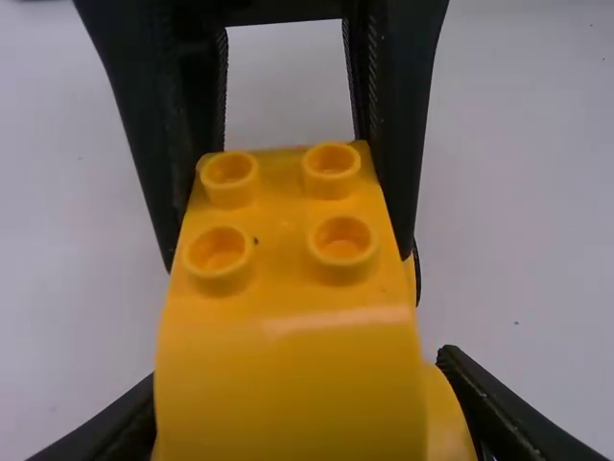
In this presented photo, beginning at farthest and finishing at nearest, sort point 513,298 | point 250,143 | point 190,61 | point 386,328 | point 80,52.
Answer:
point 80,52, point 250,143, point 513,298, point 190,61, point 386,328

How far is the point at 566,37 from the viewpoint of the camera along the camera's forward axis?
223mm

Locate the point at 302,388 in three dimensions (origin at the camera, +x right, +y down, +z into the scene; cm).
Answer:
(-0.2, 1.9, 4.7)

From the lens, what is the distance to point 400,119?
0.062 metres

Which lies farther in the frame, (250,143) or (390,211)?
(250,143)

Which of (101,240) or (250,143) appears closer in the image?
(101,240)

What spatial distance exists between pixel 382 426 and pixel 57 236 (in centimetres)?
14.2

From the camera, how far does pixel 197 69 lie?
0.093 metres

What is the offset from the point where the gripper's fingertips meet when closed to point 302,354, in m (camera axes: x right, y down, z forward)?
(-0.002, -0.019, -0.048)

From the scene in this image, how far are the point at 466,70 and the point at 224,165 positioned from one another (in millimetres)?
186

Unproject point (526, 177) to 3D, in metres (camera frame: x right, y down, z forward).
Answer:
(0.084, -0.023, 0.148)

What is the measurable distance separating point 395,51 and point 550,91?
0.170m

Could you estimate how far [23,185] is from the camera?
0.160m

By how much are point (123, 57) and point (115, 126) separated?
14.9 centimetres

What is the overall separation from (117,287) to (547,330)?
0.135 metres

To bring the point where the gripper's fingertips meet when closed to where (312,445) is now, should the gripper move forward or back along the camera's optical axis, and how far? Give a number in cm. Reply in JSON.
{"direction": "back", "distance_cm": 4.6}

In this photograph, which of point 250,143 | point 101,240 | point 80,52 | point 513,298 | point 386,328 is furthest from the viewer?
point 80,52

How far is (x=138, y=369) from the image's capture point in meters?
0.106

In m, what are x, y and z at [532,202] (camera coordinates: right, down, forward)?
(0.082, -0.012, 0.140)

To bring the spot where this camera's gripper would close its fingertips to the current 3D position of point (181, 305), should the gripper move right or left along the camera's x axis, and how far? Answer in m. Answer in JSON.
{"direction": "left", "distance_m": 0.019}

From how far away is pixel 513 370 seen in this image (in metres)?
0.101

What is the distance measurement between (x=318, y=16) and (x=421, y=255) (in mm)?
82

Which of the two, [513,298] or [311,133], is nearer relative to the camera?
[513,298]

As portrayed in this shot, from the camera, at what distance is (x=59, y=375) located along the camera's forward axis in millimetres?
106

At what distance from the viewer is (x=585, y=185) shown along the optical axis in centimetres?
14.4

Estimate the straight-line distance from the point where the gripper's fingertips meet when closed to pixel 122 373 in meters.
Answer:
0.057

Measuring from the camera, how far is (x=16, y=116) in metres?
0.196
